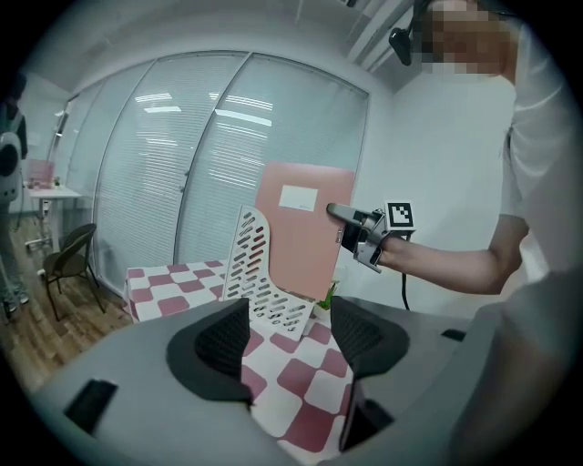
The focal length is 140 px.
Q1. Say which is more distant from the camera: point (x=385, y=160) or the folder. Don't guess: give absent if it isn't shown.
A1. Point (x=385, y=160) is deeper.

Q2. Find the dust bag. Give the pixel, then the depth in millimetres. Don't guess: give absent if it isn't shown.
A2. absent

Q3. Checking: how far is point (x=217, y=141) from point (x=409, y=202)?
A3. approx 1049 millimetres

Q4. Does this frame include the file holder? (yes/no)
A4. Yes

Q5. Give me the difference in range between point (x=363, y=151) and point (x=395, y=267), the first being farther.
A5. 618 millimetres.

